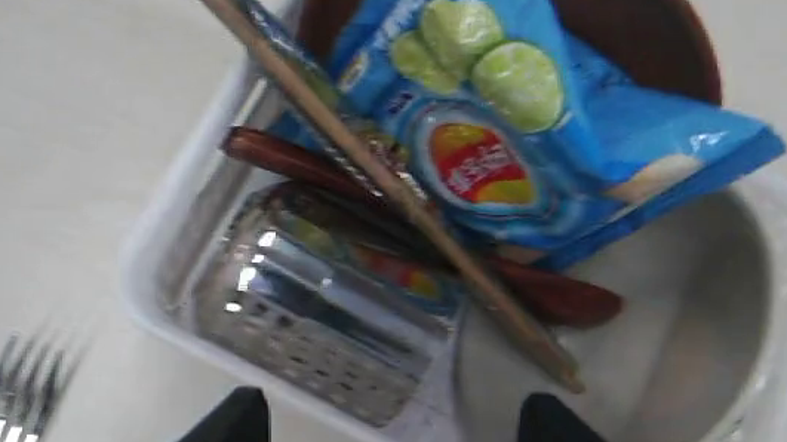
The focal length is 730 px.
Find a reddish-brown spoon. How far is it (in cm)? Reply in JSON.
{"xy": [556, 295], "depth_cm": 28.0}
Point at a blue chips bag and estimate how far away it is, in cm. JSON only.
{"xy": [510, 111], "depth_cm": 20.1}
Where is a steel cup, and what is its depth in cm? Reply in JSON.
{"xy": [325, 304], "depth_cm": 24.4}
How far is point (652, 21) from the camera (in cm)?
21.5
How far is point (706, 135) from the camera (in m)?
0.193
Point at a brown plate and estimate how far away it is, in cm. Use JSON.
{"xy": [614, 8], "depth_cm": 21.7}
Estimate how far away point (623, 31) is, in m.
0.220
